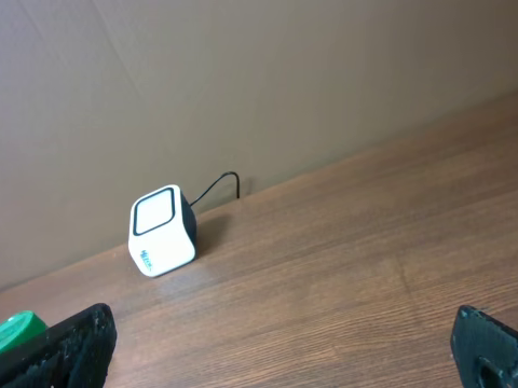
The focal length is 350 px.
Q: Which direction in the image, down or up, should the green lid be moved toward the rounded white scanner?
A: Up
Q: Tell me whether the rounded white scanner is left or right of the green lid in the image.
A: Right
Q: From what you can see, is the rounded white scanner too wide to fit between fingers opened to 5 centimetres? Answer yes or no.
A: Yes
